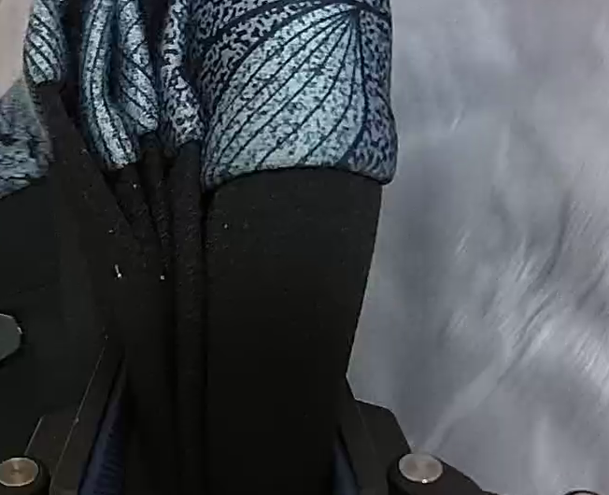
Query: What's the distance to the spot at pixel (x=256, y=375) from the camera position?
Result: around 3.6 inches
Query: Does the spot at pixel (x=205, y=484) appear deeper in the image than the spot at pixel (x=555, y=417)?
Result: no
Query: What distance is the spot at pixel (x=599, y=129) from the camera at?
Result: around 4.7 inches
Query: Please identify which of the spot at pixel (x=454, y=154) and the spot at pixel (x=227, y=267) is nearest the camera.
Result: the spot at pixel (x=227, y=267)
Query: At what distance from the camera does the spot at pixel (x=414, y=413) appear?
Result: around 6.5 inches
Query: how far away is the spot at pixel (x=555, y=417) from the spot at pixel (x=227, y=267)
Result: around 3.7 inches
